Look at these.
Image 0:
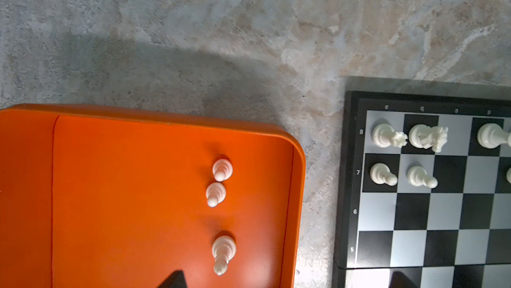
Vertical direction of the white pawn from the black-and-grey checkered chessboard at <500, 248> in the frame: up
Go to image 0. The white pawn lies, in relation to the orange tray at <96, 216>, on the right side of it in the image.
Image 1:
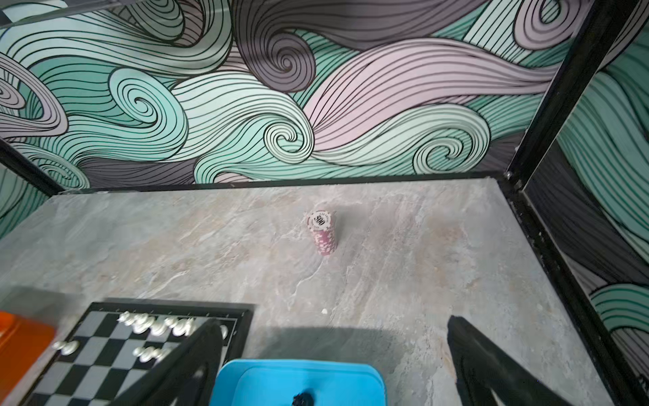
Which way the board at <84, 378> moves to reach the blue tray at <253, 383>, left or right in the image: right.
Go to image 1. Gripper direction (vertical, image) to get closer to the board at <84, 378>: down.
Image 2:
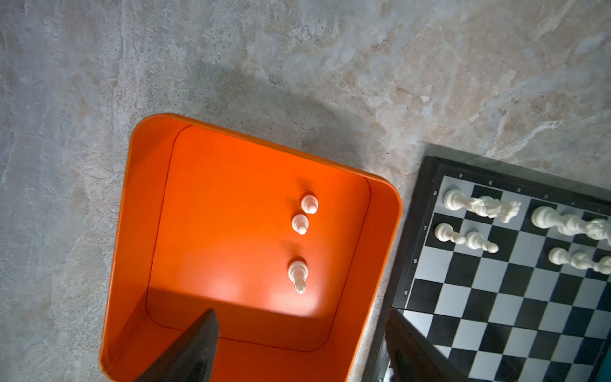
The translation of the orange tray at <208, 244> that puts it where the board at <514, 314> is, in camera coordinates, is 12.4 inches to the right, 3.0 inches down and 1.1 inches forward.
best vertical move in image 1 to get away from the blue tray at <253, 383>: up
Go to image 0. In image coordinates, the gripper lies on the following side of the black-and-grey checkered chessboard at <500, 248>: left.
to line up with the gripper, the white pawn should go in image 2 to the left.
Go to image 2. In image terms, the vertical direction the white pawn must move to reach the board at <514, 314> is down.
